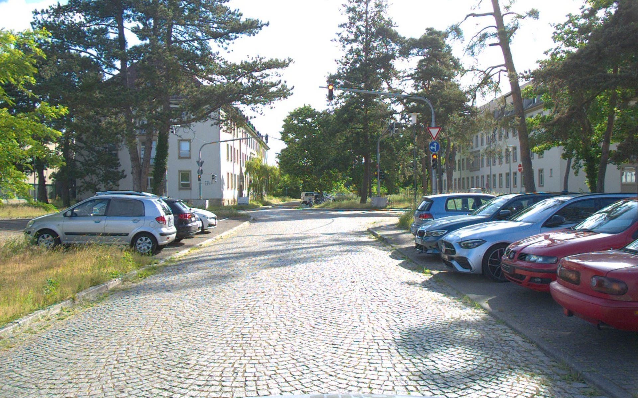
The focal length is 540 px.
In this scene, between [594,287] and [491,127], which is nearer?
[594,287]

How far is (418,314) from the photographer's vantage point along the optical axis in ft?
22.7

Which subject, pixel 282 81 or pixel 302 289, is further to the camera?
pixel 282 81

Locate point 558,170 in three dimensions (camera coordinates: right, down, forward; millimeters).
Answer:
(27922, -2883, 64021)

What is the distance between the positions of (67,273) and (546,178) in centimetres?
6643

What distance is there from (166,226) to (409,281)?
739cm

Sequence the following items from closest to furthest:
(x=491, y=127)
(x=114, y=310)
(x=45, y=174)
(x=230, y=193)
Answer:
(x=114, y=310)
(x=491, y=127)
(x=45, y=174)
(x=230, y=193)

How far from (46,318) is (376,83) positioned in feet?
163

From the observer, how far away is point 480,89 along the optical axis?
31.6 m

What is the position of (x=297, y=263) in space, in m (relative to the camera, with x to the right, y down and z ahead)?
(-0.59, 1.42, 11.80)

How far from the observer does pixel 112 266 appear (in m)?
10.7

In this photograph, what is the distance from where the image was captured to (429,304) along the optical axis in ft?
24.6

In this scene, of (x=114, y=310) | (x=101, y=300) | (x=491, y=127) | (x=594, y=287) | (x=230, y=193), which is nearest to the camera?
(x=594, y=287)

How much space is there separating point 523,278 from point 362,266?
4111 millimetres

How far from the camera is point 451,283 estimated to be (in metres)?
9.47

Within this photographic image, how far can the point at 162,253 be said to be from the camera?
14.5m

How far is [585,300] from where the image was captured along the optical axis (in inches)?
213

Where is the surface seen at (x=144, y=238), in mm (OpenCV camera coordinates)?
(-4666, 1059, 13895)

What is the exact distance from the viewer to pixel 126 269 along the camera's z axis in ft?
35.6

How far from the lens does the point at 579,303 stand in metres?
5.52

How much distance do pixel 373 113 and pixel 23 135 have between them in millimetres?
49226

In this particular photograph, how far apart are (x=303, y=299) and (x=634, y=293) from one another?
422 centimetres

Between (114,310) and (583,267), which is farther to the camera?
(114,310)
